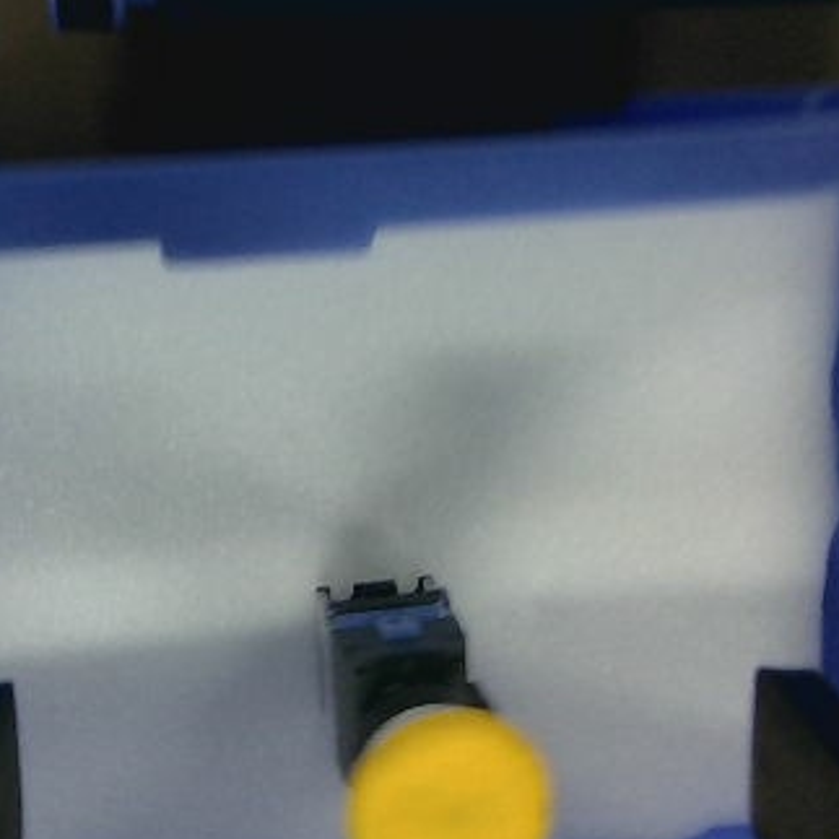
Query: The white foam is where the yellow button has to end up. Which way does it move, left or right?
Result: Left
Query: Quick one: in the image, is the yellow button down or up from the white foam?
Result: Down
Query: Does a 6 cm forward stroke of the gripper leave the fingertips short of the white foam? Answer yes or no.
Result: Yes
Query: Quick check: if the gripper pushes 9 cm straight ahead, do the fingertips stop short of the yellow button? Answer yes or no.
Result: No
